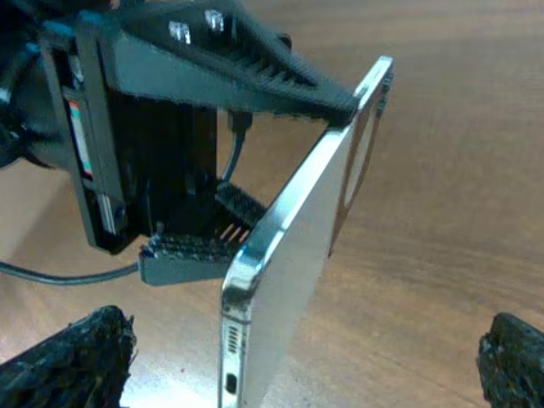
The gripper is lined up with the phone once it moves 0.8 cm left and 1.1 cm up.
To be level with the phone, the gripper must still advance 0.8 cm.
